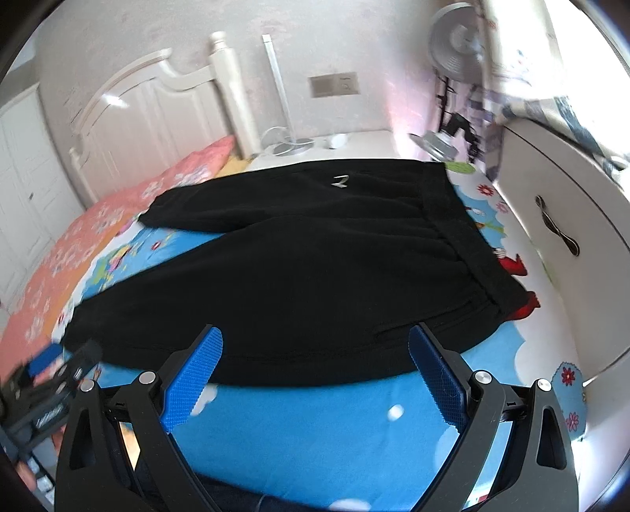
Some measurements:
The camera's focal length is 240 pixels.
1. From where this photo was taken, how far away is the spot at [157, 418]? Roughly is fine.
Around 5 centimetres.
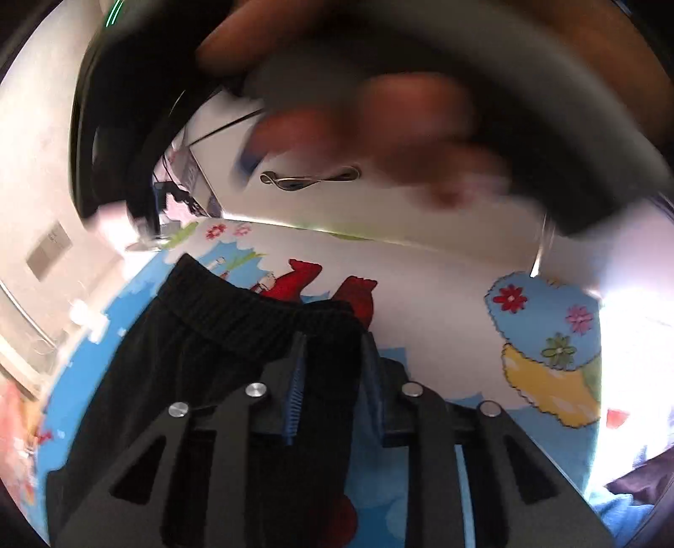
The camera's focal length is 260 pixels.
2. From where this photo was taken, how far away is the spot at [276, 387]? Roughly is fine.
Around 8 centimetres.
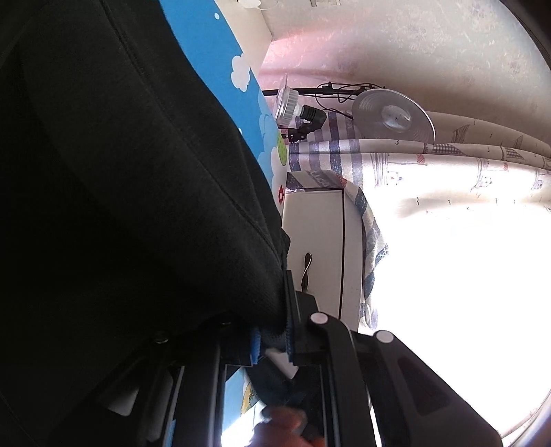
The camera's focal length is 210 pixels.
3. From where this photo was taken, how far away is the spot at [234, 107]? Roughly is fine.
Around 26 centimetres.
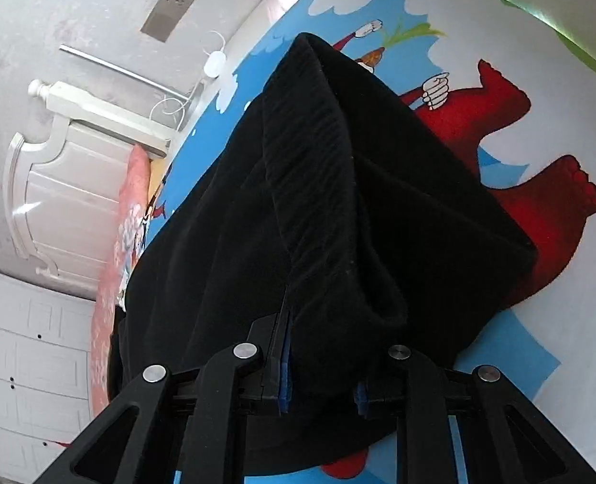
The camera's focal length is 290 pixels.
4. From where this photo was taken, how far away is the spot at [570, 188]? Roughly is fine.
Around 7 centimetres.
